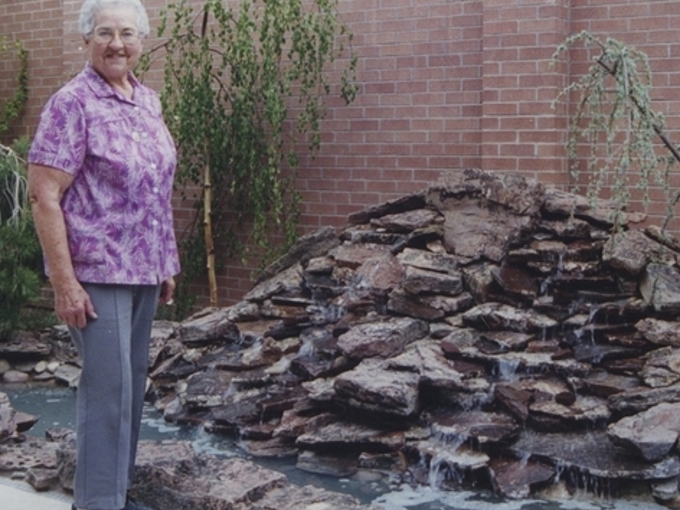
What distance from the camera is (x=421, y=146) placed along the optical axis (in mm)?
7839

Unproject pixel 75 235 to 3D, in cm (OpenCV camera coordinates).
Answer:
(-85, -6, 359)

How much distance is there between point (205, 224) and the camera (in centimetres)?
872

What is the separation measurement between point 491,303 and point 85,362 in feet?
9.87

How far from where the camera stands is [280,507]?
3840mm

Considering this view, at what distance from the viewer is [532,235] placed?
638cm

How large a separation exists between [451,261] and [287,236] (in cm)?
211

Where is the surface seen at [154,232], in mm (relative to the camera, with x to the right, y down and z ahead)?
(-623, -75, 3736)

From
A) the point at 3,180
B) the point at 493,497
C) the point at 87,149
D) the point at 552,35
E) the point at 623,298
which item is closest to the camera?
the point at 87,149

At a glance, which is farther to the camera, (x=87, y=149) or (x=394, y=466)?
(x=394, y=466)

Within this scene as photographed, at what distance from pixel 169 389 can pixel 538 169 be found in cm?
274

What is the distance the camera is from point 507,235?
6328 mm

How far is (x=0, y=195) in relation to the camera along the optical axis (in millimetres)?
8291

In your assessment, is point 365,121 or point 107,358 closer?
point 107,358

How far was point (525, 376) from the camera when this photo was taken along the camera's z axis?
560 centimetres

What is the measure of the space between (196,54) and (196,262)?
5.45 ft

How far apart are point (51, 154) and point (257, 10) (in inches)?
210

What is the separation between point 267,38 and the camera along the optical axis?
7.86m

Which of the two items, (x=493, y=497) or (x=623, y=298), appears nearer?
(x=493, y=497)

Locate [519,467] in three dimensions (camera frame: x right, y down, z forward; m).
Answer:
(0.82, 0.97, 4.99)

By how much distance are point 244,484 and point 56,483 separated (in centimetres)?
83

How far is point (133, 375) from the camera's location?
12.8ft

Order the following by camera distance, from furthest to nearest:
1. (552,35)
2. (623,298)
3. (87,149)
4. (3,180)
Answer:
1. (3,180)
2. (552,35)
3. (623,298)
4. (87,149)
